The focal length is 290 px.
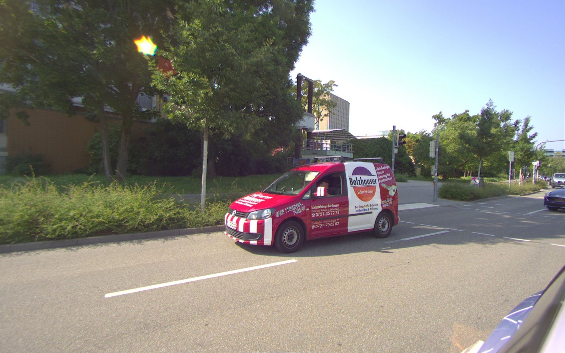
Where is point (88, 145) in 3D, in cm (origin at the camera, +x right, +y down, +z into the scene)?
(-1440, -200, 2210)

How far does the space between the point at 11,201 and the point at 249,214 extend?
495cm

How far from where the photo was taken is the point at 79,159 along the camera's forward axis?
22.2m

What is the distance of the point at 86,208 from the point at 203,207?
110 inches

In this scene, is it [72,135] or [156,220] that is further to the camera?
[72,135]

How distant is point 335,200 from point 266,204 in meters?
1.54

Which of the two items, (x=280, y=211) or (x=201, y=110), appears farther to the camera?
(x=201, y=110)

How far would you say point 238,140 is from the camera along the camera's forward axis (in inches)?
1042

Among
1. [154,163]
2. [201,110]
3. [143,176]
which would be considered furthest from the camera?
[154,163]

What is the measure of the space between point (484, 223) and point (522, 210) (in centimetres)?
503

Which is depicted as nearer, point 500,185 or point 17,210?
point 17,210

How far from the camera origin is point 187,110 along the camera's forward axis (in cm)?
809

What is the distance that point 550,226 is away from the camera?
8593mm

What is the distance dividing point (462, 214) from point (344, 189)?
22.4 feet

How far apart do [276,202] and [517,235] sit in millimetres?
6215

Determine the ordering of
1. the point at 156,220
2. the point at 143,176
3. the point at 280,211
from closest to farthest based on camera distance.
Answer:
the point at 280,211 < the point at 156,220 < the point at 143,176

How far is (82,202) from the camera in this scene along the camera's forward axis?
22.1ft

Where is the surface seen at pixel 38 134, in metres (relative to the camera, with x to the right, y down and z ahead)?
(-16.68, -2.60, 20.27)

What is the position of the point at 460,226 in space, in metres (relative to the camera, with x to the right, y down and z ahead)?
(5.16, 1.47, 8.27)

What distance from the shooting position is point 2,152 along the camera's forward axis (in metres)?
19.0

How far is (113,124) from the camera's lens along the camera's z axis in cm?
2233

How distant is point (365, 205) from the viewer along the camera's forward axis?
648 centimetres

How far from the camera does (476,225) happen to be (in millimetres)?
8534
